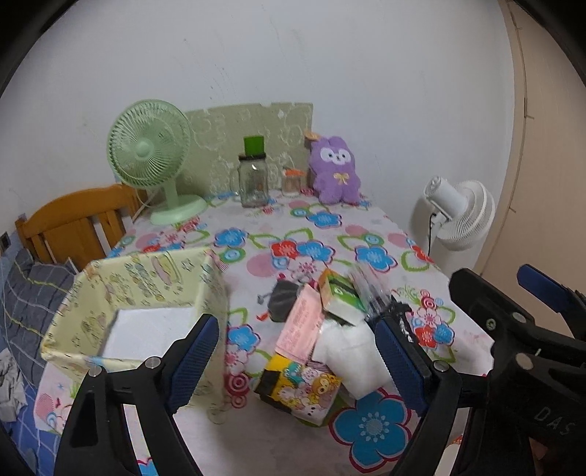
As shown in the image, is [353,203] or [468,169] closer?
[353,203]

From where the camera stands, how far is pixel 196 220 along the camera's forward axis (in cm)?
53.0

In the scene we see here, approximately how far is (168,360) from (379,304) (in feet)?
0.758

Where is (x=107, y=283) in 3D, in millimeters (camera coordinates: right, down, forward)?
(-262, 38, 233)

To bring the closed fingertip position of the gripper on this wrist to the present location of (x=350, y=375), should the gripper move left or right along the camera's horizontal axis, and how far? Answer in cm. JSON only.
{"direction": "right", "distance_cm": 5.4}

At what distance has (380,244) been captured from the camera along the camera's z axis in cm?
43.5

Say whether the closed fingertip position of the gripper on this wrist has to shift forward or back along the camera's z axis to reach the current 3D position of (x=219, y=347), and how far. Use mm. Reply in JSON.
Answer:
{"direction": "forward", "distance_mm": 79}

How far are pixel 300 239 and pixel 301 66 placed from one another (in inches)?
20.61

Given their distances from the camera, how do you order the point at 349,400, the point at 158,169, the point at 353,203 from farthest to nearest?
the point at 353,203, the point at 158,169, the point at 349,400

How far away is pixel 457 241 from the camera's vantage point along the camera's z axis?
2.059 feet

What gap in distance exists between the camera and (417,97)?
0.559m

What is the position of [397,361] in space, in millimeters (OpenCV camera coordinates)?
(43, 44, 80)

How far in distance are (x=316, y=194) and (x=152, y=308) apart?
0.549 metres

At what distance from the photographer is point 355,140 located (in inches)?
25.48

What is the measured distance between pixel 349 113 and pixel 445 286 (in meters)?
0.574

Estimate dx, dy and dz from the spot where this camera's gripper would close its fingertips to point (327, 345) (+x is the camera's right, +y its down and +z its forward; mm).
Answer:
(35, 61, 96)

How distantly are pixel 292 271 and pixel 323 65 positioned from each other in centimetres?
61.5

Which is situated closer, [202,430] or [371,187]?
[202,430]

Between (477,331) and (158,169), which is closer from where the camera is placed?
(477,331)

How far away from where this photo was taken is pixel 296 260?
1.267 ft

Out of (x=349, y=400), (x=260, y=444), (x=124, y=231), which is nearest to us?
(x=260, y=444)

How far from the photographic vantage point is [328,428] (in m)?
0.168

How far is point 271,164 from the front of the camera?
26.07 inches

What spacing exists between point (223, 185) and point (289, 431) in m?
0.677

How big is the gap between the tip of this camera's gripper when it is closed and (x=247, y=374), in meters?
0.139

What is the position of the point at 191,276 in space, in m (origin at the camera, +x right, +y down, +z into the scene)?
(-0.126, 0.025, 0.253)

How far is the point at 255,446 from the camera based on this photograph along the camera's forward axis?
151mm
